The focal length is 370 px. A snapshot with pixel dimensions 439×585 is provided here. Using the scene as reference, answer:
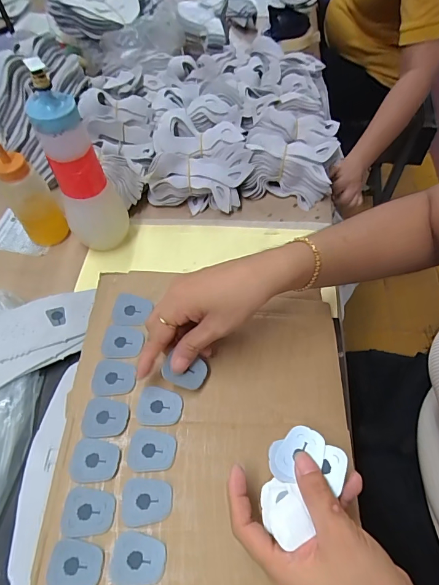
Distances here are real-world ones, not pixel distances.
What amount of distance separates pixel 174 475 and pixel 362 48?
104.3 centimetres

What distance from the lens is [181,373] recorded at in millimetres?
322

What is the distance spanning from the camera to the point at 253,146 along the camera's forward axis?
50.7 cm

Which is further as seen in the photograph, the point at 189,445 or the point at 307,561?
the point at 189,445

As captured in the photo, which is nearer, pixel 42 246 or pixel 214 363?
pixel 214 363

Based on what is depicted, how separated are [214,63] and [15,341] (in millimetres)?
532

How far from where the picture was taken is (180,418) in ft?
1.05

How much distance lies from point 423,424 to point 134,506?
29.1cm

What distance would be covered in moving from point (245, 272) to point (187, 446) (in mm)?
155

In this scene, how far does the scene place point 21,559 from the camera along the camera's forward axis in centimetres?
26.6

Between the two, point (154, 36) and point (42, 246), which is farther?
point (154, 36)

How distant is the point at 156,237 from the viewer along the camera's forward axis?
0.50 meters

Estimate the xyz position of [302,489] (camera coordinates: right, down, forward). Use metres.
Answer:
(0.057, 0.136, 0.242)

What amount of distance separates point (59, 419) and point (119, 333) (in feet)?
0.30

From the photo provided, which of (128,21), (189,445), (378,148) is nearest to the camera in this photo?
(189,445)

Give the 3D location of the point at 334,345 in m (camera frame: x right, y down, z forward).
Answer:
(0.118, 0.056, 0.372)

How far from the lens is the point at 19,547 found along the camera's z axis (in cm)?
27.1

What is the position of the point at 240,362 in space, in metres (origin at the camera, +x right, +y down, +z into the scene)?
(0.020, 0.068, 0.348)

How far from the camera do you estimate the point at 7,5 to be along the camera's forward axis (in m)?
0.98

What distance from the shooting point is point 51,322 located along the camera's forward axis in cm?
38.8

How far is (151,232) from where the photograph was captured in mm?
509

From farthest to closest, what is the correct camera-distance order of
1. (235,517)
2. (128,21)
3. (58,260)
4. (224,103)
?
(128,21), (224,103), (58,260), (235,517)

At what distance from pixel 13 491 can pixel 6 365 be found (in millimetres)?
114
